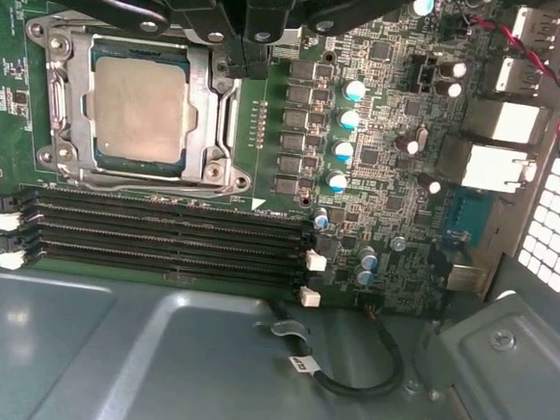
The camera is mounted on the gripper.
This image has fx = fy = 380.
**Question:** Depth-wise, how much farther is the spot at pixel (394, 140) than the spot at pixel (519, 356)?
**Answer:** Close to 2.0 inches.

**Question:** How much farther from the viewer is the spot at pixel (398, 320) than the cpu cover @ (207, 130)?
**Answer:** Roughly 1.3 inches farther from the camera.

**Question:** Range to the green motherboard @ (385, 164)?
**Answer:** The depth is 7.1 inches.

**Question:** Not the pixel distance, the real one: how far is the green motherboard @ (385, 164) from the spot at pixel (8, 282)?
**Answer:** The distance is about 7.8 inches.

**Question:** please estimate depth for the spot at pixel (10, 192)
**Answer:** Maybe 7.4 inches.

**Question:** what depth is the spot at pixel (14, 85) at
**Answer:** Around 6.7 inches.

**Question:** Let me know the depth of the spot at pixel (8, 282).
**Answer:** 7.5 inches or so.

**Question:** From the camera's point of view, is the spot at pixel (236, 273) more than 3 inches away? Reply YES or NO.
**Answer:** YES.

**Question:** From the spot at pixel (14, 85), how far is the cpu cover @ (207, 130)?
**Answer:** Just about 3.6 inches.

